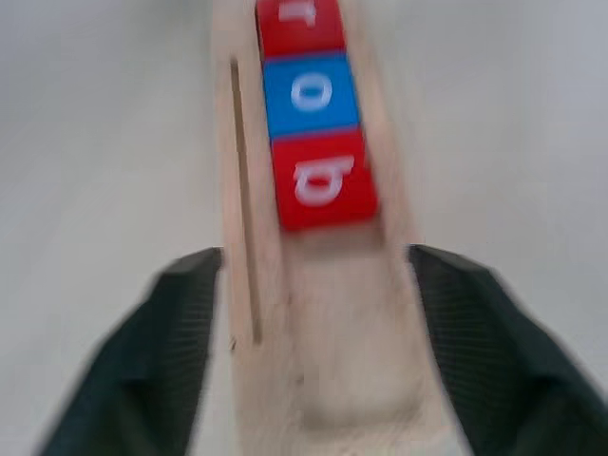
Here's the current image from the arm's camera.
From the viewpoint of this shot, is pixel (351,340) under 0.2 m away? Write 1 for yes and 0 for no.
1

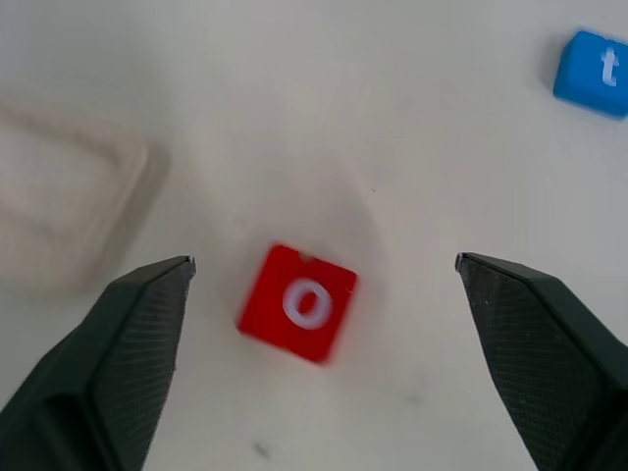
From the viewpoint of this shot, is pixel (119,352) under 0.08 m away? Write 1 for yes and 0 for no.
1

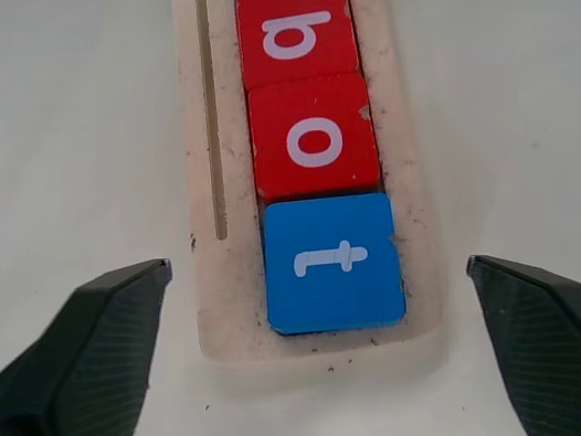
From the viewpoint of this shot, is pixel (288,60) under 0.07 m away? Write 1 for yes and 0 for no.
0

